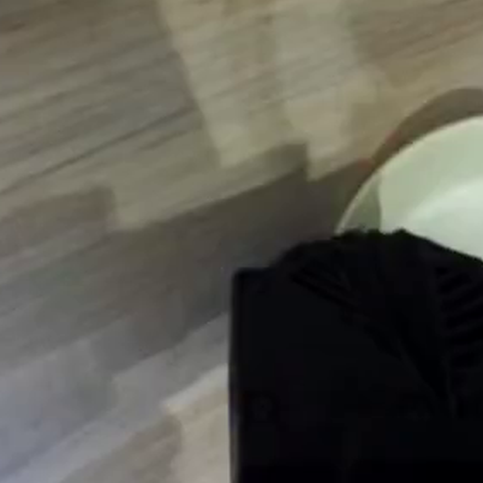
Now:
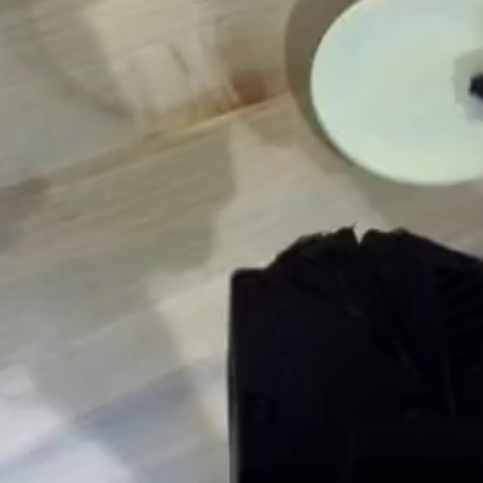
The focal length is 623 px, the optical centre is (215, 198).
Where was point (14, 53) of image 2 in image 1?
[153, 263]
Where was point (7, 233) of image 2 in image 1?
out of view
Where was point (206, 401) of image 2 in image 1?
out of view
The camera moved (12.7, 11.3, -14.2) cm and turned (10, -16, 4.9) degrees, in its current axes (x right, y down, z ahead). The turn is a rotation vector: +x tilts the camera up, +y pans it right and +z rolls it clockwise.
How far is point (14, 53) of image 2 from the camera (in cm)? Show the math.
Match in image 1: (153, 263)
Lens distortion: small
Without the rotation = (153, 263) rotated by (-10, 16, -4.9) degrees = (341, 376)
Parallax in x = 341 - 14 = 327 px
Pixels from centre = 341 - 215 = 126 px
Depth = (focal length * move right - pixels from centre * move ahead) / parallax = (623 * 12.7 - 126 * (-14.2)) / 327 = (7912.1 - (-1789.2)) / 327 = 9701.3 / 327 = 29.7 cm
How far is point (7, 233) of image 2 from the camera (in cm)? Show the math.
Match in image 1: out of view, so can't triangulate
Estimated depth ≈ 31.5 cm
